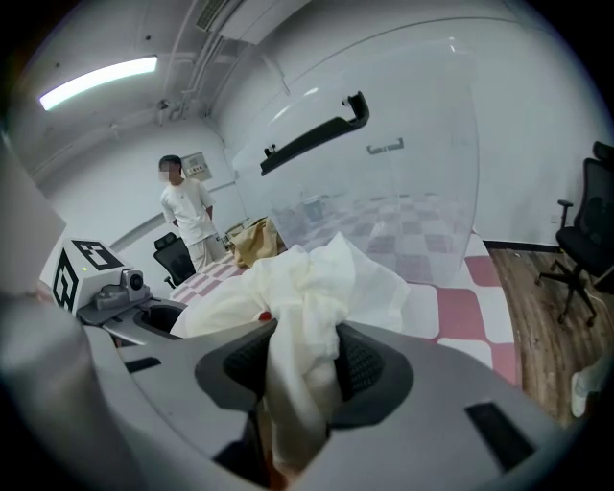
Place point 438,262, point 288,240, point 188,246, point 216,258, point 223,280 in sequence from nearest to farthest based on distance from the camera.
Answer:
point 438,262
point 288,240
point 223,280
point 188,246
point 216,258

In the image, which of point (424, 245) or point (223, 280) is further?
point (223, 280)

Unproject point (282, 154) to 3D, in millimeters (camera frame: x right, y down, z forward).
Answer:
(-30, -119, 162)

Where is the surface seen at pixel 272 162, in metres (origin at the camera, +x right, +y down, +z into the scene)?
(-0.045, -0.117, 0.176)

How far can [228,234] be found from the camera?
2363 millimetres

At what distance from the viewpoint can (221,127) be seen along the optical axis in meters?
2.008

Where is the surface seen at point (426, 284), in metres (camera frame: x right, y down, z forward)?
(0.192, 0.056, 0.191)

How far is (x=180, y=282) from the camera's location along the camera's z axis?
5.400 feet

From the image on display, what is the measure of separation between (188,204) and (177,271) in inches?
44.80

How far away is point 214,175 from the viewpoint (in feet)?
7.381

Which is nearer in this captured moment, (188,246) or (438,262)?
(438,262)

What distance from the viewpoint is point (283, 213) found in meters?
0.290

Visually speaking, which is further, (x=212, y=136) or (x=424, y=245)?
(x=212, y=136)

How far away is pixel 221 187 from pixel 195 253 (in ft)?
5.780

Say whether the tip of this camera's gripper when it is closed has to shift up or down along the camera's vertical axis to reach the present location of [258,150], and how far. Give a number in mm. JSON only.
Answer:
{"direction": "up", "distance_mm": 225}

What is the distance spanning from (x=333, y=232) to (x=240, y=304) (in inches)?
7.38

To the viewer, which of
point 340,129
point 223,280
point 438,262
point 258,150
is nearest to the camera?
point 340,129

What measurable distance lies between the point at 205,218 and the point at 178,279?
113.9cm

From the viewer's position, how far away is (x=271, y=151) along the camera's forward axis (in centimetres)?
20.3

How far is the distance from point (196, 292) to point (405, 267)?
626mm

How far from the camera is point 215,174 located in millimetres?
2259

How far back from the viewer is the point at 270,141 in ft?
0.638

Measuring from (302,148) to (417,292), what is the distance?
25.6 cm

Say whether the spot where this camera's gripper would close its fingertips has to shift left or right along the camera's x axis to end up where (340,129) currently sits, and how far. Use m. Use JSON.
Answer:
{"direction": "right", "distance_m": 0.039}

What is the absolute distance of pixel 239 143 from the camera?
6.589ft

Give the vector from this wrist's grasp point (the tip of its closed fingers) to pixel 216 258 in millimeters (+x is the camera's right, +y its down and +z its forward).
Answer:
(-943, 44, 1279)

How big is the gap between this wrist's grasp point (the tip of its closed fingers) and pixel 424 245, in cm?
19.8
